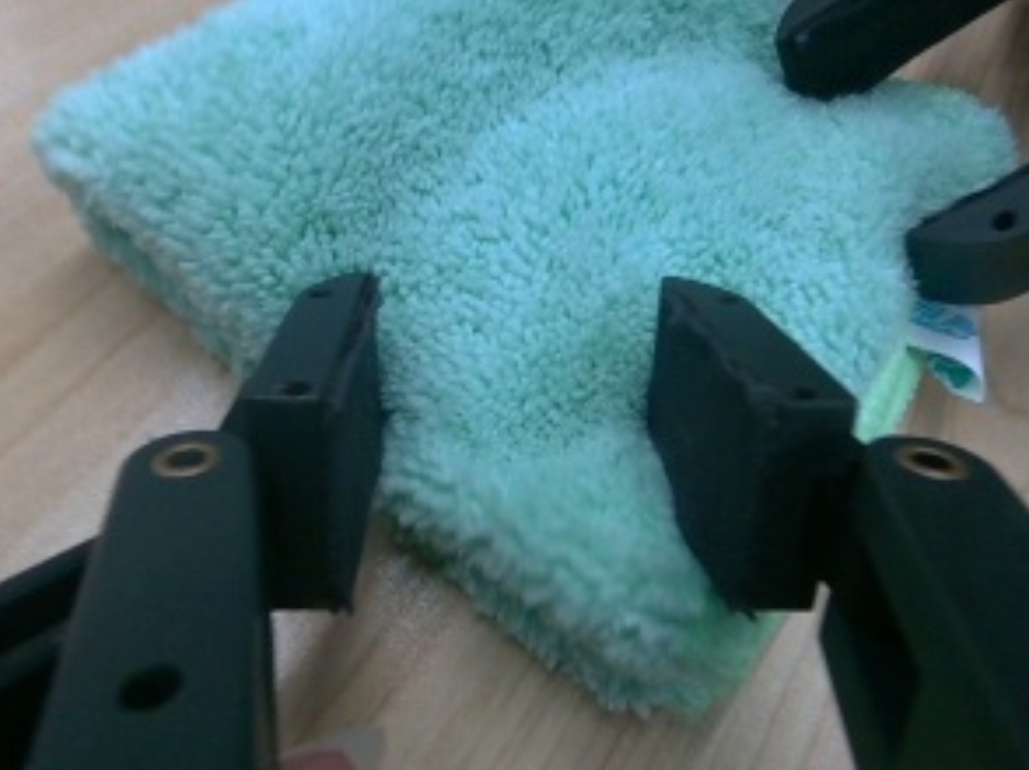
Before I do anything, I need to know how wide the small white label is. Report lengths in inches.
0.4 inches
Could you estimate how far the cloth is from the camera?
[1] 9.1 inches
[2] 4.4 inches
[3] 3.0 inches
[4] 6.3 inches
[2] 4.4 inches
